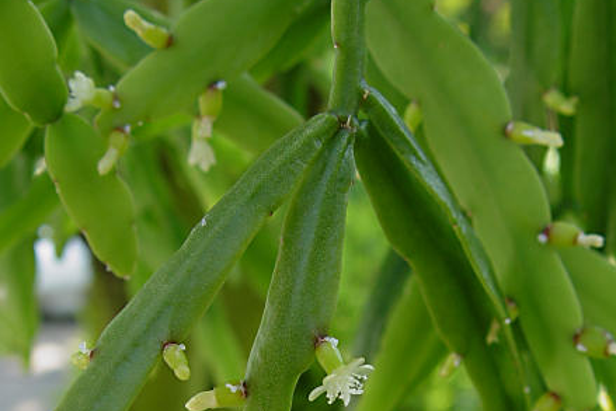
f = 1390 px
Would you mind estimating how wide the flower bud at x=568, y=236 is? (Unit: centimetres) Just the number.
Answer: 0.4
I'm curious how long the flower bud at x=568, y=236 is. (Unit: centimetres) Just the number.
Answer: 1.1
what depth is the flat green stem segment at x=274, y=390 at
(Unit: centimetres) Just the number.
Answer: 19.5
